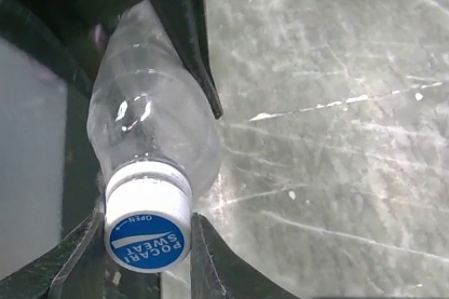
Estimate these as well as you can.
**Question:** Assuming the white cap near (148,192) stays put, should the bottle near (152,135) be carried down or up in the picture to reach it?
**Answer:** down

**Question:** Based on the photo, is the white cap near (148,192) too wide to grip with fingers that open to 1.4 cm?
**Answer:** Yes

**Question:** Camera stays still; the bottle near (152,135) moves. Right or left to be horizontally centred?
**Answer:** right

